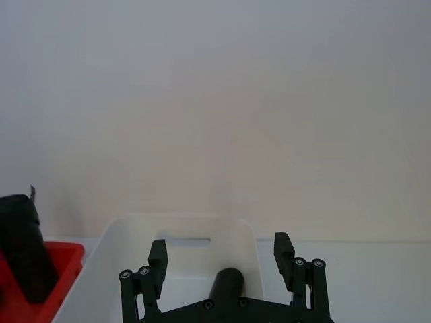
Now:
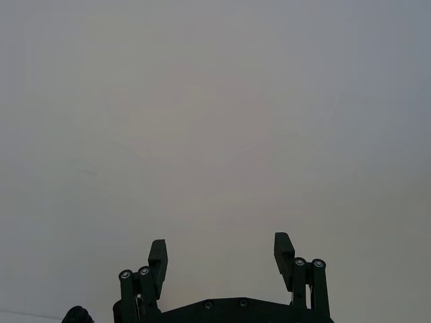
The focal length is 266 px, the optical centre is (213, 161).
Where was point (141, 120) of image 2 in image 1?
out of view
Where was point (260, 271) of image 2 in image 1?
[187, 158]
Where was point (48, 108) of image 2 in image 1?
out of view
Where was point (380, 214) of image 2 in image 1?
[327, 82]
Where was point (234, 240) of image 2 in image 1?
[154, 122]
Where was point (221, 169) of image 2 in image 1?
[128, 19]
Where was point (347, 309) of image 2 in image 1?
[280, 192]
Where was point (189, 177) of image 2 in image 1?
[84, 33]
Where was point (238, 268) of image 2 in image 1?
[161, 157]
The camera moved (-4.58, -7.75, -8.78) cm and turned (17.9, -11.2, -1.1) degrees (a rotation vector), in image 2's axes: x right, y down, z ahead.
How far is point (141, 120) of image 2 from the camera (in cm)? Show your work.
Same point in image 1: out of view, so can't triangulate
Estimated depth ≈ 47.1 cm
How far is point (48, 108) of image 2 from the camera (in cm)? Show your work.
Same point in image 1: out of view, so can't triangulate
Estimated depth ≈ 50.8 cm
